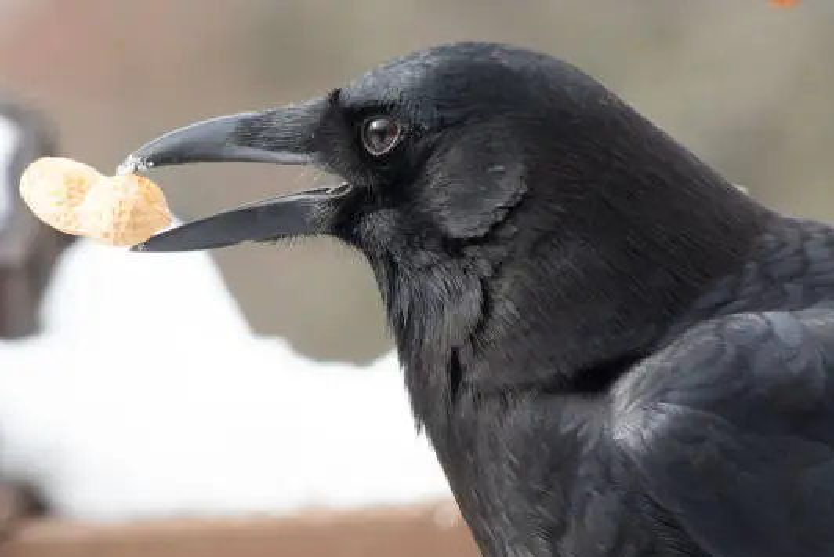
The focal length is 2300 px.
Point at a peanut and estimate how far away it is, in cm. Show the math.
Location: (94, 201)
Opposite edges: (21, 182), (170, 222)
Apparent size = sqrt((170 - 21)**2 + (222 - 182)**2) = 154 px
Physical size ~ 3.5 cm
Depth = focal length * physical size / apparent size = 2300 * 3.5 / 154 = 52.3 cm
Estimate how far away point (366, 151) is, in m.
0.50
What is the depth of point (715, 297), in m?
0.50
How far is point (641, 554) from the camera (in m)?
0.47
